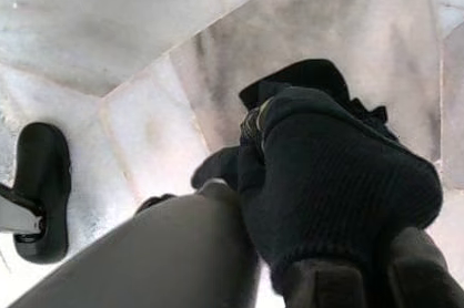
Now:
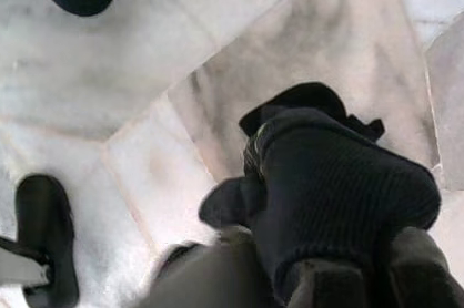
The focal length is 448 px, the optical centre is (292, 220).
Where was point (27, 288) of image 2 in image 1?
[18, 236]
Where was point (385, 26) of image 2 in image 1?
[405, 6]
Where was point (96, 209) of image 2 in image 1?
[89, 165]
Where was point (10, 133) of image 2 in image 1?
[8, 77]
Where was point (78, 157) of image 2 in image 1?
[74, 110]
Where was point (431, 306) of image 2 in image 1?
on the gripper
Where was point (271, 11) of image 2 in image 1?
out of view
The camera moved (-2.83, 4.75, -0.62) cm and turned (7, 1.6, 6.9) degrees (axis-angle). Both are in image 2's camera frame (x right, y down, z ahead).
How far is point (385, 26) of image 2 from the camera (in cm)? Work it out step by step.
Same point in image 1: (405, 6)
Lens distortion: small
With the camera's turn undone = (405, 6) rotated by (-7, -1.6, -6.9) degrees = (365, 60)
Shift in y = 60 − 26 = 34 px
Pixels from centre = 60 − 220 = -160 px
Depth = (focal length × move down − pixels from centre × move ahead) ÷ shift = (448 × 4.75 − (-160) × (-0.62)) ÷ 34 = (2128 − 99.2) ÷ 34 = 2028.8 ÷ 34 = 59.7 cm
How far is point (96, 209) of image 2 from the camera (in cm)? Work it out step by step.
Same point in image 1: (89, 165)
Lens distortion: small
With the camera's turn undone = (89, 165) rotated by (-7, -1.6, -6.9) degrees = (73, 245)
Shift in y = 245 − 209 = 36 px
Pixels from centre = 245 − 220 = 25 px
Depth = (focal length × move down − pixels from centre × move ahead) ÷ shift = (448 × 4.75 − 25 × (-0.62)) ÷ 36 = (2128 − (-15.5)) ÷ 36 = 2143.5 ÷ 36 = 59.5 cm
